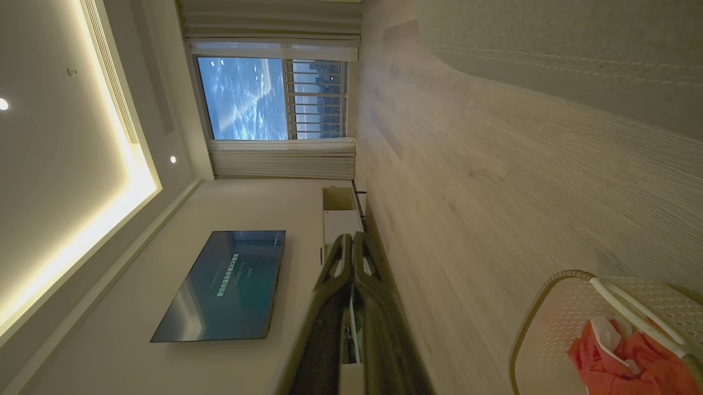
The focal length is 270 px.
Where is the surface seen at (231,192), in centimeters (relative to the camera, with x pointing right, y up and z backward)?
(-158.8, 6.1, -362.7)

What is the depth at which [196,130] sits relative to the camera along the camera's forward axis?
3601 mm

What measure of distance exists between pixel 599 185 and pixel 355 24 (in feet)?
11.289

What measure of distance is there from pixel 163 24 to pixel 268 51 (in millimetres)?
1179

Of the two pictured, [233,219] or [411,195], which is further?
[233,219]

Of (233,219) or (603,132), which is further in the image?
(233,219)

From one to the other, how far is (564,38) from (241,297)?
213.8 cm

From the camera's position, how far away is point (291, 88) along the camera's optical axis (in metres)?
3.719

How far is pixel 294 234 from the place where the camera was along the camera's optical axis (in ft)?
9.062

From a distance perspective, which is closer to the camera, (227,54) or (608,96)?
(608,96)

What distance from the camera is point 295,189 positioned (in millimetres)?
3696

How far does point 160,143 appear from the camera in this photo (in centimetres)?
320.8

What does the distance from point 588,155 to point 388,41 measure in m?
1.758

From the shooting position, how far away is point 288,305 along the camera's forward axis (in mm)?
1975

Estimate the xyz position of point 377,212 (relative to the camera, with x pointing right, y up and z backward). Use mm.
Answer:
(237, -135, -2429)

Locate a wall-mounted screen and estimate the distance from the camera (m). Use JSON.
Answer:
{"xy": [224, 285], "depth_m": 2.022}

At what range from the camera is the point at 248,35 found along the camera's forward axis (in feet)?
10.744

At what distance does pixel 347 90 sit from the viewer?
365.1 centimetres
